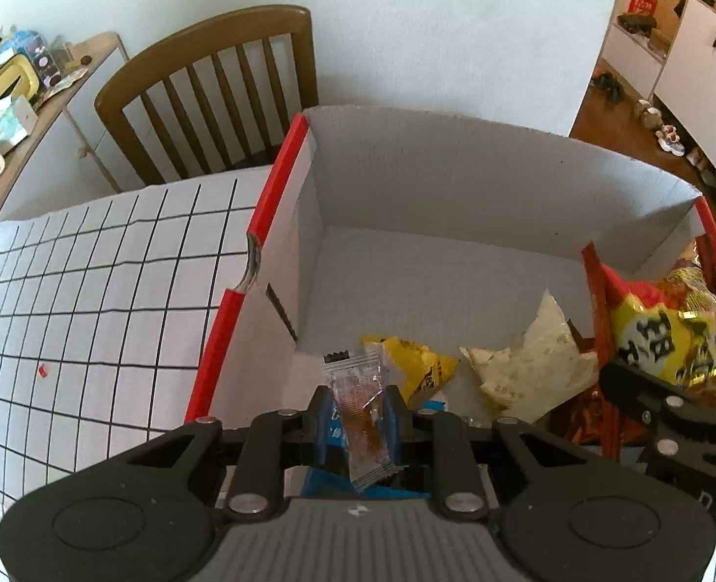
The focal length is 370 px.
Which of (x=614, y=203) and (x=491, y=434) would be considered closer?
(x=491, y=434)

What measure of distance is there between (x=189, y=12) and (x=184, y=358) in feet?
2.731

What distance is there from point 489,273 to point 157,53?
0.668 m

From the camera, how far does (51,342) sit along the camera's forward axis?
0.248 m

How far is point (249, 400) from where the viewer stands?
0.540 feet

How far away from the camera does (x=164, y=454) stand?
0.074 m

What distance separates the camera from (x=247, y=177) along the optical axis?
0.319 metres

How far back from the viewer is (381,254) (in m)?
0.269

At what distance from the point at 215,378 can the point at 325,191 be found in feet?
0.523

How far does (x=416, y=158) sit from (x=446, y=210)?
4.9 centimetres

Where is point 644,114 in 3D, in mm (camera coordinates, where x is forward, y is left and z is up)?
(1497, -1700, 1077)

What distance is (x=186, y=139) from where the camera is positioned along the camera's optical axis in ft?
2.234

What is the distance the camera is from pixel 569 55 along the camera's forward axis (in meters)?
0.743

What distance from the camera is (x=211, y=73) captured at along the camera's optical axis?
618 mm

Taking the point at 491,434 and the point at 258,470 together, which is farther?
the point at 491,434

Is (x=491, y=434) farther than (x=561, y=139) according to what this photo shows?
No

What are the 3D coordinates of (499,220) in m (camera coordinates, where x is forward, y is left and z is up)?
(0.246, -0.100, 0.051)

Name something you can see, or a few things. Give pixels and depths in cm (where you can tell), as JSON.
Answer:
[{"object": "clear sachet", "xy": [361, 412]}, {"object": "open cardboard box", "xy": [459, 186], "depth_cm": 22.7}]
